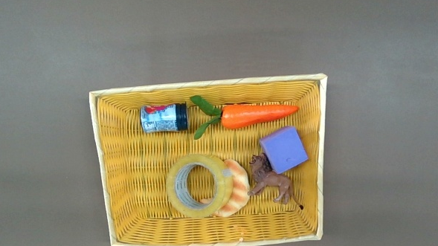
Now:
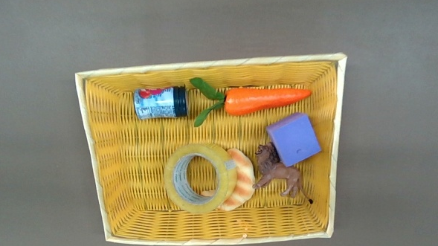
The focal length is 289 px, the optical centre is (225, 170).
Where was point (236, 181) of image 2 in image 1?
[232, 188]
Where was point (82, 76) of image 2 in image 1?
[95, 94]
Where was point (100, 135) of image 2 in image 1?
[109, 147]
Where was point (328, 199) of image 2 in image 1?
[316, 204]
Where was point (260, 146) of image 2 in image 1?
[254, 156]
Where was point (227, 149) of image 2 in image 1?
[223, 159]
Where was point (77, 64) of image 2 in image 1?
[90, 85]
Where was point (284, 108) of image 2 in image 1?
[274, 122]
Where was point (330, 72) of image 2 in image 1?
[314, 90]
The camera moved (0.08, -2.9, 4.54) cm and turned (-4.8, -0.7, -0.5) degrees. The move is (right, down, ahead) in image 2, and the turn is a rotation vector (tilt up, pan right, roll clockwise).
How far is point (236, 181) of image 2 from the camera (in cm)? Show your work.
Match in image 1: (232, 188)
Lens distortion: small
Without the rotation = (232, 188) rotated by (4.8, 0.7, 0.5) degrees = (235, 164)
Shift in y = 164 − 181 = -17 px
Pixels from centre = 164 − 170 = -6 px
Depth = (focal length × move down − pixels from centre × move ahead) / shift = (289 × (-2.9) − (-6) × 4.54) / (-17) = (-838.1 − (-27.24)) / (-17) = -810.86 / (-17) = 47.7 cm
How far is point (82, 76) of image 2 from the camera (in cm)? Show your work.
Match in image 1: (95, 94)
Lens distortion: small
Without the rotation = (95, 94) rotated by (4.8, 0.7, 0.5) degrees = (97, 67)
Shift in x = 97 − 82 = 15 px
Pixels from centre = 97 − 225 = -128 px
Depth = (focal length × move right − pixels from centre × move ahead) / shift = (289 × 0.08 − (-128) × 4.54) / 15 = (23.12 − (-581.12)) / 15 = 604.24 / 15 = 40.3 cm
